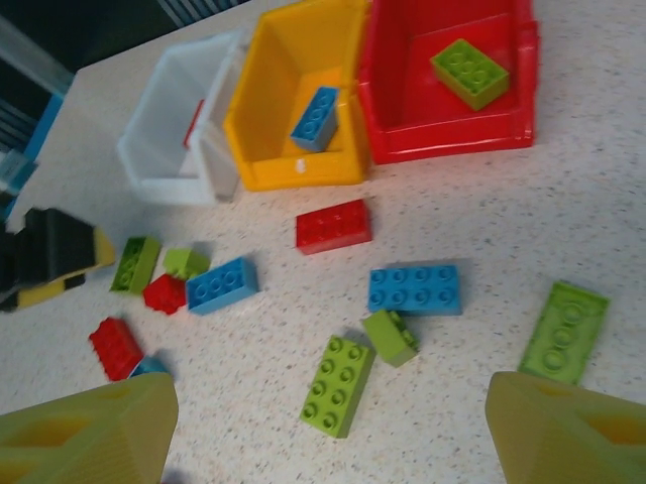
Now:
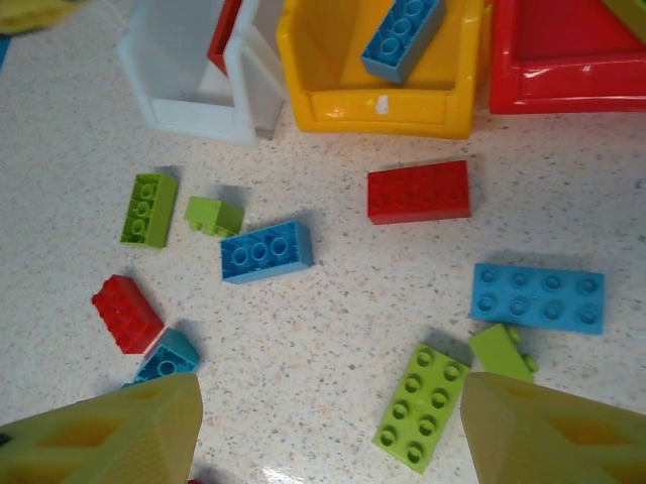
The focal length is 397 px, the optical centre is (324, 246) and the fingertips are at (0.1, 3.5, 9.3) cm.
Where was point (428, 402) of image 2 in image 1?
[338, 379]
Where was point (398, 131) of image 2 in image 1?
[313, 184]
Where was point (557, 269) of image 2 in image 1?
[426, 266]
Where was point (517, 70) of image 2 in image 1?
[381, 133]
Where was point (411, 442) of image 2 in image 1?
[327, 412]
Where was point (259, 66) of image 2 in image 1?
[216, 148]
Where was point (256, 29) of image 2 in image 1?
[212, 124]
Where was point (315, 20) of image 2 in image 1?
[253, 114]
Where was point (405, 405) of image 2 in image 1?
[321, 384]
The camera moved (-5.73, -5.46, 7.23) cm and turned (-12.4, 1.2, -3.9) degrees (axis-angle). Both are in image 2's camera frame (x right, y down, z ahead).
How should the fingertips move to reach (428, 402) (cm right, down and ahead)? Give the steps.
Match in image 1: (338, 379)
Lens distortion: small
With the camera's turn undone = (338, 379) rotated by (12.4, -1.2, 3.9) degrees = (323, 289)
Parallax in y = 289 − 402 = -113 px
Pixels from centre = 289 − 246 = 43 px
Depth = (focal length × move down − pixels from centre × move ahead) / parallax = (397 × (-5.46) − 43 × 7.23) / (-113) = (-2167.62 − 310.89) / (-113) = -2478.51 / (-113) = 21.9 cm
Right of the camera = (x − centre x) × depth / focal length = (428 − 324) × 21.9 / 397 = 5.7 cm
Down from the camera = (y − centre y) × depth / focal length = (402 − 246) × 21.9 / 397 = 8.6 cm
From the fingertips = (right, down, depth) − fingertips = (5.7, 8.6, 21.9) − (0.1, 3.5, 9.3) = (5.6, 5.1, 12.6) cm
Between the fingers? no
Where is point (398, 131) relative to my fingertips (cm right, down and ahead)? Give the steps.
Match in image 1: (313, 184)
Lens distortion: small
With the camera's turn undone = (313, 184) rotated by (12.4, -1.2, 3.9) degrees = (311, 90)
Parallax in x = 311 − 398 = -87 px
Pixels from centre = 311 − 324 = -13 px
Depth = (focal length × move right − pixels from centre × move ahead) / parallax = (397 × (-5.73) − (-13) × 7.23) / (-87) = (-2274.81 − (-93.99)) / (-87) = -2180.82 / (-87) = 25.1 cm
Right of the camera = (x − centre x) × depth / focal length = (398 − 324) × 25.1 / 397 = 4.7 cm
Down from the camera = (y − centre y) × depth / focal length = (131 − 246) × 25.1 / 397 = -7.3 cm
From the fingertips = (right, down, depth) − fingertips = (4.7, -7.3, 25.1) − (0.1, 3.5, 9.3) = (4.6, -10.8, 15.8) cm
Between the fingers? no
